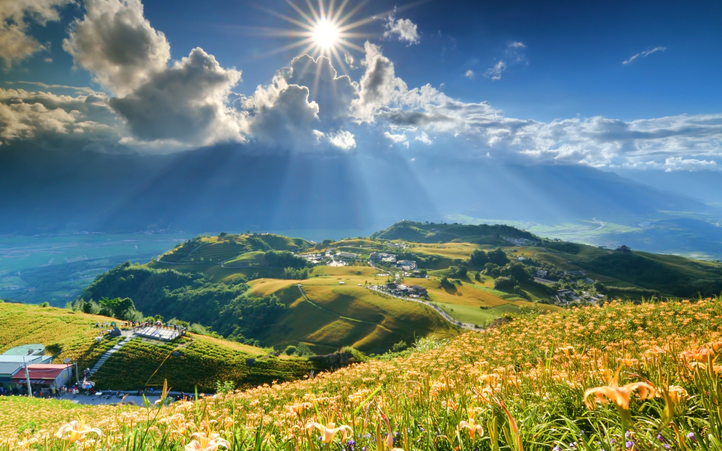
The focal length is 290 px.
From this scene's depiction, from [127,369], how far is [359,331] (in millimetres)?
41645

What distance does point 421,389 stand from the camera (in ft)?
13.3

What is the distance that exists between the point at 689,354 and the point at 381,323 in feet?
223

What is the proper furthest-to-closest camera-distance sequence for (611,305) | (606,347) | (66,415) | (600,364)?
(66,415), (611,305), (606,347), (600,364)

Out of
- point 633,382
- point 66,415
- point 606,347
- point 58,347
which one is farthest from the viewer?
point 58,347

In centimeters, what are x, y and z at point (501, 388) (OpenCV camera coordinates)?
(198, 229, 413)

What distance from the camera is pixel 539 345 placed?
9234 millimetres

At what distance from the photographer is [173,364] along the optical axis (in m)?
36.6

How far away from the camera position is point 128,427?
406 centimetres

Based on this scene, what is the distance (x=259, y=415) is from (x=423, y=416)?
327 centimetres

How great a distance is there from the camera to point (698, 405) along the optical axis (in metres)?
2.86

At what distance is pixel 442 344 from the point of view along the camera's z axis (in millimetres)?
17828

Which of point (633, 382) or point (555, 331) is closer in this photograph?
point (633, 382)

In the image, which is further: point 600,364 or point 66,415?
point 66,415

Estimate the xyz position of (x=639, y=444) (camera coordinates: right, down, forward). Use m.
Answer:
(2.19, 1.72, 2.30)

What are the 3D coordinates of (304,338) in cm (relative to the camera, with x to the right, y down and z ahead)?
(-1313, 2642, 6850)

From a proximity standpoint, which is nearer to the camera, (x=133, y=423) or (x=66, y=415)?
(x=133, y=423)

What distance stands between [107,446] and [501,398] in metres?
4.39

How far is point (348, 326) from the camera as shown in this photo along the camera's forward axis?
225ft

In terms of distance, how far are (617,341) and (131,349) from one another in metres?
51.0

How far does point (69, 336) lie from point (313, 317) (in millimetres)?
45074

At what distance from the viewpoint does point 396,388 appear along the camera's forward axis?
529 cm

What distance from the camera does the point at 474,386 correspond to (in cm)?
420
